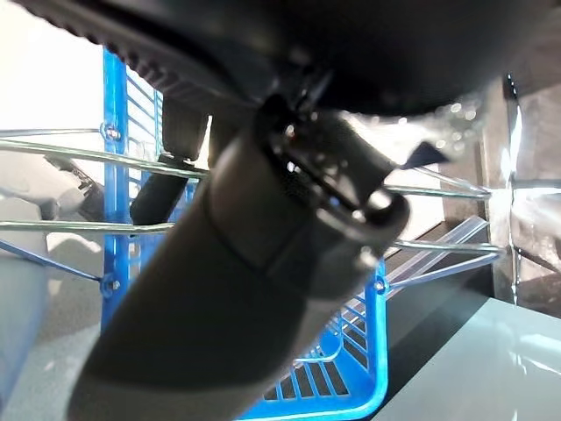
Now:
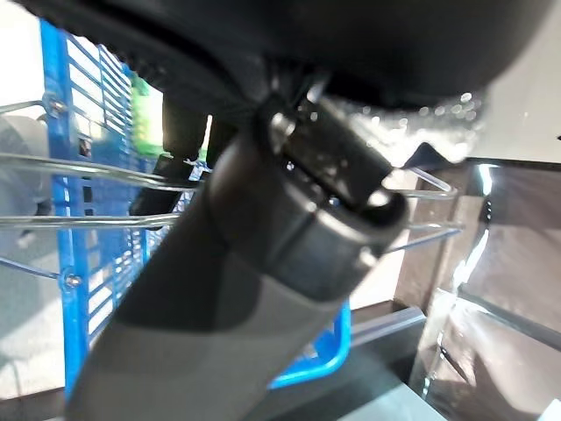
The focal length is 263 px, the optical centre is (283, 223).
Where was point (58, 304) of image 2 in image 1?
hidden
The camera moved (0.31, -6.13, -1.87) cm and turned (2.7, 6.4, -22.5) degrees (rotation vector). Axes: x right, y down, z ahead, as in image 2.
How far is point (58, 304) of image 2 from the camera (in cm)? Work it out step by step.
Same point in image 1: hidden, so can't triangulate
Depth: about 47.2 cm
